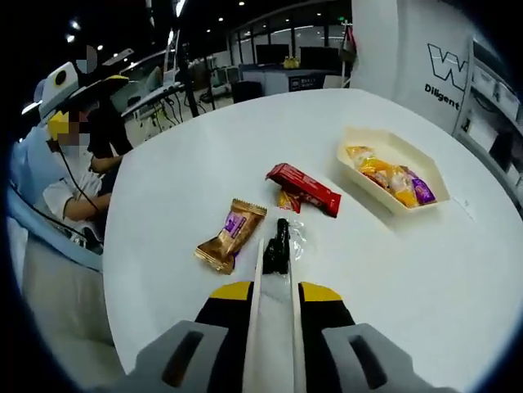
Prompt: Estimate the camera-relative 3D coordinates of the small orange candy. Units: centimeters. Axes: x right, y down, z forward.
Response: 1.8, -0.4, 19.7

Prompt: Estimate where the red packet is relative to the camera in 3D, returning x, y, z in centimeters with axes x right, y down, z forward.
Response: 3.8, -1.8, 19.4

